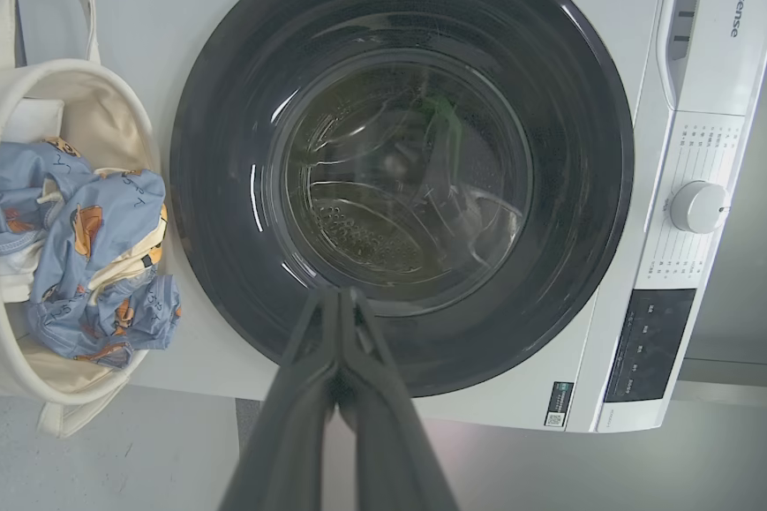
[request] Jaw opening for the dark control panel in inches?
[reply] 3.0 inches
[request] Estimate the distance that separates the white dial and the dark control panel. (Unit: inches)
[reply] 7.4 inches
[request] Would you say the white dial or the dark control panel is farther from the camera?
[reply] the dark control panel
